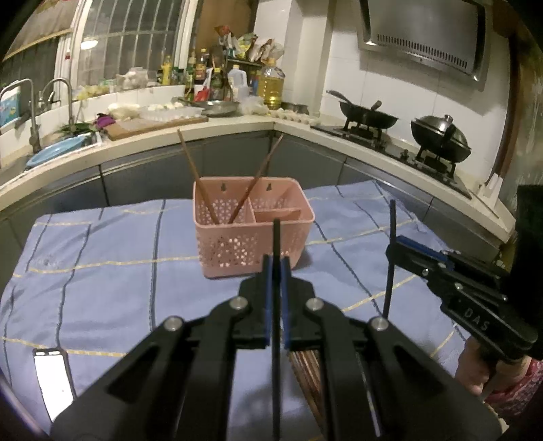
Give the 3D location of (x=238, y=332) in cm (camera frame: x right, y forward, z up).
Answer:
(-1.3, 6.7, -4.4)

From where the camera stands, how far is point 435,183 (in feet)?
1.857

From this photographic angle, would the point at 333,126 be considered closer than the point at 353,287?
No

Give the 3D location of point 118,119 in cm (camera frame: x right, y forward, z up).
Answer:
(-69.2, 65.9, 41.7)

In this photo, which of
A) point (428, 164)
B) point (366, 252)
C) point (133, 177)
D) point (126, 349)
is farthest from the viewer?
point (428, 164)

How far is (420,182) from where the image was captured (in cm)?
58.5

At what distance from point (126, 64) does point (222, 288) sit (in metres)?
1.356

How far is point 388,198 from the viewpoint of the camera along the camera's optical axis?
629 mm

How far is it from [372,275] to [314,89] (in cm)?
120.3

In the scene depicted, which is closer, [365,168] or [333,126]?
[365,168]

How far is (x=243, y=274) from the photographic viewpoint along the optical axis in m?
0.309

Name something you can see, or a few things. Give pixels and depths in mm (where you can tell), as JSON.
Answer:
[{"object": "pink perforated basket", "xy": [238, 244], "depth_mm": 266}, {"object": "dark chopstick", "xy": [277, 234]}, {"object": "lit phone", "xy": [54, 383]}]

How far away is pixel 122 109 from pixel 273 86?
2.625ft

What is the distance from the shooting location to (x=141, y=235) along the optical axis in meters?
0.325

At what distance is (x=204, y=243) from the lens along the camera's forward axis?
0.819 ft

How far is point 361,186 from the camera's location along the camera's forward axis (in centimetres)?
64.3

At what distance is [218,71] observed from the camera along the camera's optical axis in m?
0.921

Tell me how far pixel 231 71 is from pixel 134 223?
1017 mm
